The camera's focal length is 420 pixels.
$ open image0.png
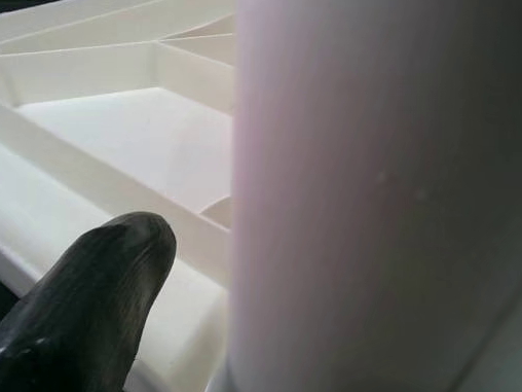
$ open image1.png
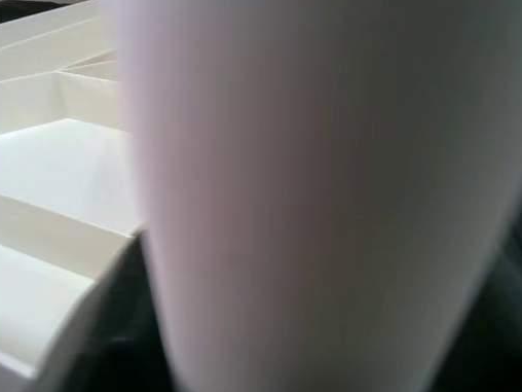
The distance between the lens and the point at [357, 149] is 2.0 inches.
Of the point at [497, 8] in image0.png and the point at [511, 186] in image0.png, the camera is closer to the point at [497, 8] in image0.png.
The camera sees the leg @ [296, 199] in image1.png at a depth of 2.2 inches.
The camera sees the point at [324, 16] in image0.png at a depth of 2.9 inches.
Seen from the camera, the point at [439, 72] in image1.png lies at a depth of 1.8 inches.
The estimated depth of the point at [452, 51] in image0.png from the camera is 3.3 inches.
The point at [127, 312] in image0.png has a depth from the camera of 2.9 inches.
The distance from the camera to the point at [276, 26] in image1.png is 1.9 inches.
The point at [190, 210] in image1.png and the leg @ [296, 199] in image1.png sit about 0.7 inches from each other.
